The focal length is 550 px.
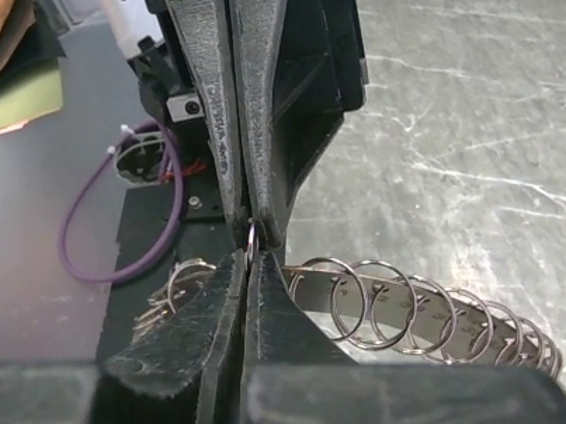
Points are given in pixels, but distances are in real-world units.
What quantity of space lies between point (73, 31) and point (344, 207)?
0.501 metres

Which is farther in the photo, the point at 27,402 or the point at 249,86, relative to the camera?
the point at 249,86

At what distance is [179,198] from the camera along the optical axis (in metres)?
0.523

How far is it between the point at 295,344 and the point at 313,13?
0.429ft

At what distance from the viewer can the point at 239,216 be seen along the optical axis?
14.4 cm

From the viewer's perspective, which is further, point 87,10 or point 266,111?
point 87,10

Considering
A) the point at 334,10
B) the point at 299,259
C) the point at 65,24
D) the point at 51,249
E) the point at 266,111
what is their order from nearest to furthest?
the point at 266,111 < the point at 334,10 < the point at 299,259 < the point at 51,249 < the point at 65,24

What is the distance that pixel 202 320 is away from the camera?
0.094 m

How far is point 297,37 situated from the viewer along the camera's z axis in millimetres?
186

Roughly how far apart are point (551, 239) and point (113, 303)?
373 mm

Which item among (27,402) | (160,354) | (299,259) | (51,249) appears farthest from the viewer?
(51,249)

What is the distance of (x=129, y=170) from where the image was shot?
1.880 ft

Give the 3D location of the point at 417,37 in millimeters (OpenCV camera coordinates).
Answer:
(153, -199, 625)

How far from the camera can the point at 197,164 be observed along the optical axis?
0.550 m

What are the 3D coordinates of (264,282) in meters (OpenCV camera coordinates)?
(-0.004, 0.015, 0.116)

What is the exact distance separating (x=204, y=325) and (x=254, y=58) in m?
0.086

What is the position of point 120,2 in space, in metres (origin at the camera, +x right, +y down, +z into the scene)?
(-0.129, -0.166, 0.425)

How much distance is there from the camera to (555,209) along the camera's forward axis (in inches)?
18.34

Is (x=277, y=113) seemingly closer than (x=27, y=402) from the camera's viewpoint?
No

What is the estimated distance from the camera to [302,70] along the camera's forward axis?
18.2cm

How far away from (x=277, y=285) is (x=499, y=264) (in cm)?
37.6

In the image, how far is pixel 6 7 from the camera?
2.568ft

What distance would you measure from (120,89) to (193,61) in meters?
0.548
